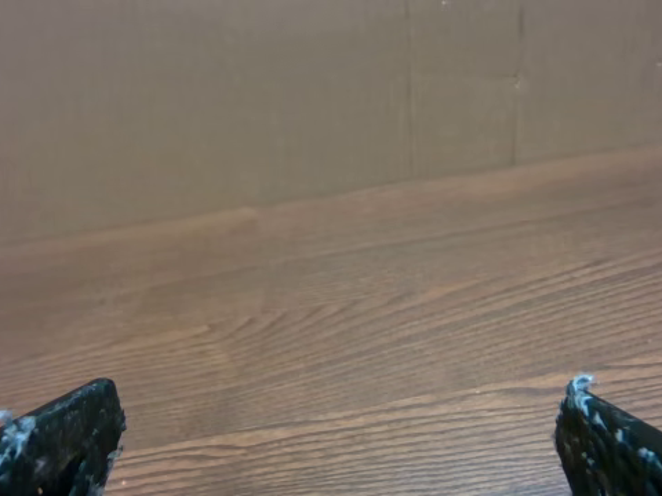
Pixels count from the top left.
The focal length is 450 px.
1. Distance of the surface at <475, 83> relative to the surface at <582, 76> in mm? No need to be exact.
around 148 millimetres
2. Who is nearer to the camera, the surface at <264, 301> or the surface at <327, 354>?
the surface at <327, 354>
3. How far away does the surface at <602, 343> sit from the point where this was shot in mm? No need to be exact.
around 319 millimetres
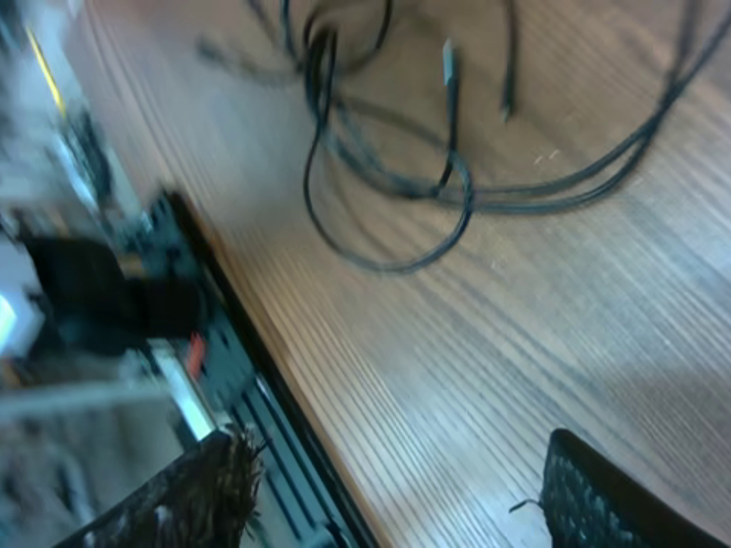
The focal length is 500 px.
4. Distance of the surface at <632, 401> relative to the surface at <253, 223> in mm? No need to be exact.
around 351 millimetres
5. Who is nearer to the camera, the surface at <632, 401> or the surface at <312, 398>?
the surface at <632, 401>
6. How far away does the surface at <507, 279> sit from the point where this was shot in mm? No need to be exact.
around 316 millimetres
